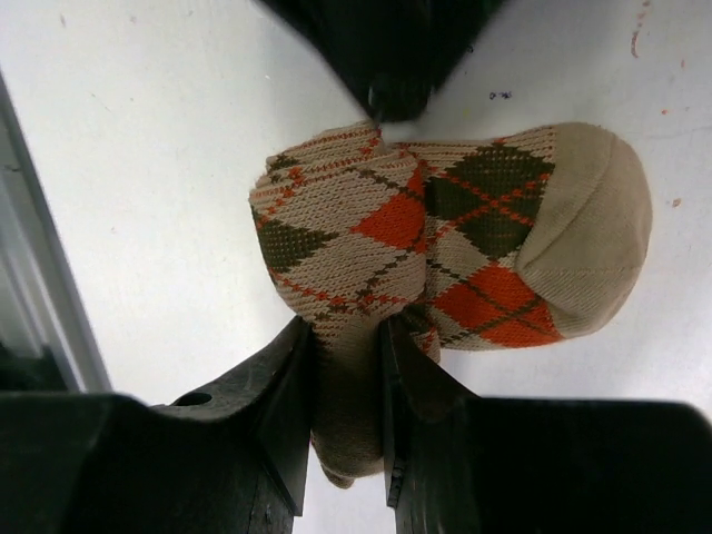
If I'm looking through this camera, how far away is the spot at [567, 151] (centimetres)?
11.5 centimetres
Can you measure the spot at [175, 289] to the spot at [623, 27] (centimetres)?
18.3 centimetres
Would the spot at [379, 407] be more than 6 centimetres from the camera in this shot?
yes
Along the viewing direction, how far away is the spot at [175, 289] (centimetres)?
18.7 centimetres
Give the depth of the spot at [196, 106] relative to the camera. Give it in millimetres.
151 millimetres
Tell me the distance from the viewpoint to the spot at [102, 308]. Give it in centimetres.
20.1 centimetres
